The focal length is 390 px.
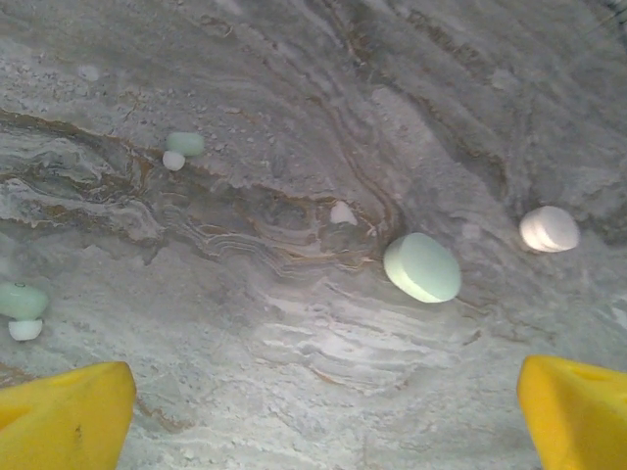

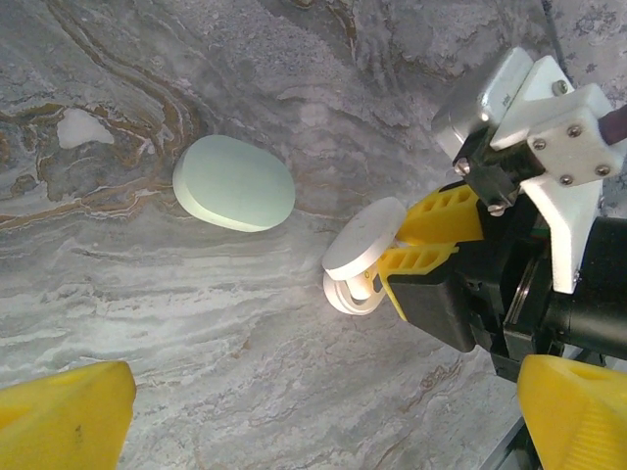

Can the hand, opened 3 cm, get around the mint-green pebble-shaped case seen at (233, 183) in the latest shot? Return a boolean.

false

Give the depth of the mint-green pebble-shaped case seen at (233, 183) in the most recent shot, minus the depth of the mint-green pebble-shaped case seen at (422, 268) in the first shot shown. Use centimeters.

-8.8 cm

